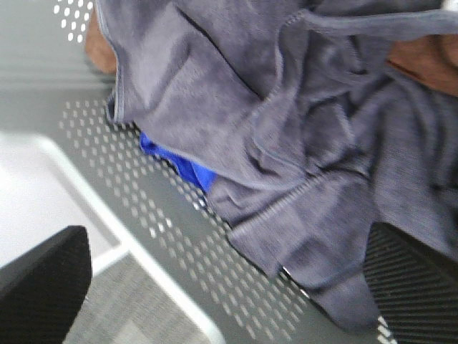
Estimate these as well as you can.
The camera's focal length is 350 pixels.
the towel @ <300, 128> distance (gripper tips): 7.6 in
fingertip distance (the grey perforated basket @ <136, 208>): 6.5 in
